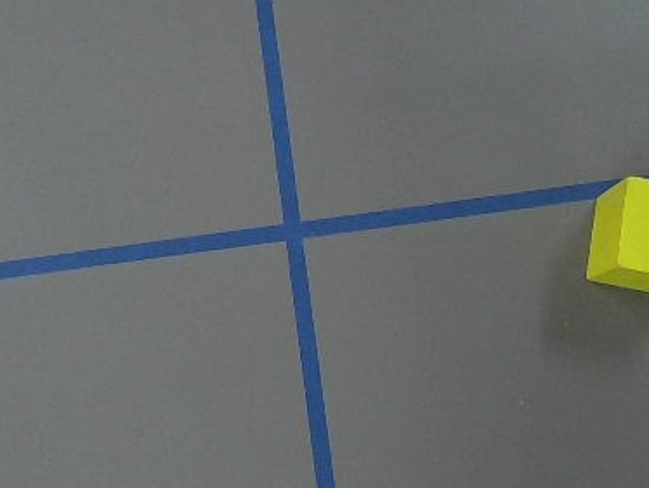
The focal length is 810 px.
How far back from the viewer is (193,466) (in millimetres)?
452

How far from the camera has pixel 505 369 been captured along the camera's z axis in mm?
459

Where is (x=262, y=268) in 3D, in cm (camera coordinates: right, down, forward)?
(-3.6, 1.4, 46.9)

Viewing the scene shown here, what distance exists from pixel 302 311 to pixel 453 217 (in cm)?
10.4

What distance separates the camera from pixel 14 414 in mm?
457

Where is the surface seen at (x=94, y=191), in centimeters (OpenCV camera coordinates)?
(-13.7, -3.1, 47.7)

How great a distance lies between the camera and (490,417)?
45.5 centimetres

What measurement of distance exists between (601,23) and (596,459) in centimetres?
25.8

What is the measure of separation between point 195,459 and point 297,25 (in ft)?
0.867

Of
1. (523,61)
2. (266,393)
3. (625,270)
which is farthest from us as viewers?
(523,61)

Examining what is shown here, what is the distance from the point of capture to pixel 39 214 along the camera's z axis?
0.475m

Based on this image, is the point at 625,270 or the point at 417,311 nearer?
the point at 625,270

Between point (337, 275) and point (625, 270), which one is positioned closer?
point (625, 270)

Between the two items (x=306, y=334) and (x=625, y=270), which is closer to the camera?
(x=625, y=270)

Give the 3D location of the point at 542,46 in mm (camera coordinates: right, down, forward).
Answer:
(132, -120, 490)

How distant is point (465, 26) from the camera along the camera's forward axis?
49.2 cm

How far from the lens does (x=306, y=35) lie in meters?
0.492

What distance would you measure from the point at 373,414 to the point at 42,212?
0.227 m

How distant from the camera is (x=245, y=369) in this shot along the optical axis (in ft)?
1.509

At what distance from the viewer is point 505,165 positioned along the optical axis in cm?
47.8

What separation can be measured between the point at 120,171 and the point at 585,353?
0.953 ft

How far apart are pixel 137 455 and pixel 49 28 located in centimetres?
26.3

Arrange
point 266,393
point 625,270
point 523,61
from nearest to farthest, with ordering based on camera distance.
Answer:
point 625,270 → point 266,393 → point 523,61
